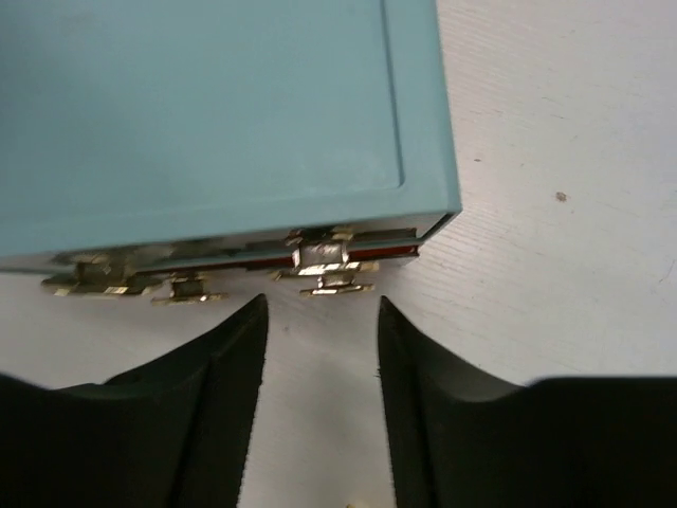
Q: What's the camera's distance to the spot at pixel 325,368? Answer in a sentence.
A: The range from the camera to the spot at pixel 325,368 is 25.3 cm.
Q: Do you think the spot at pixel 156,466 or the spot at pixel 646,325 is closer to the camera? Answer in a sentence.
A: Weighing the spot at pixel 156,466 against the spot at pixel 646,325 for camera distance, the nearer is the spot at pixel 156,466.
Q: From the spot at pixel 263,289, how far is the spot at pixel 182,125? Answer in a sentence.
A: The distance of the spot at pixel 263,289 from the spot at pixel 182,125 is about 15.1 cm.
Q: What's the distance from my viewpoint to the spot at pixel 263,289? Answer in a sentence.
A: In this image, the depth of the spot at pixel 263,289 is roughly 26.0 cm.
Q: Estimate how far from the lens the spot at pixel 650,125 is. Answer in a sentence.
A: The camera sees the spot at pixel 650,125 at a depth of 25.3 cm.
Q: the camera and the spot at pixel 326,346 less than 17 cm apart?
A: no
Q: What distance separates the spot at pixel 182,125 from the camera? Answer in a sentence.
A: The range from the camera to the spot at pixel 182,125 is 12.0 cm.
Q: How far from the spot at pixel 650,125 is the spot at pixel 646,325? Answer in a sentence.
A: The real-world distance between the spot at pixel 646,325 and the spot at pixel 650,125 is approximately 12.3 cm.
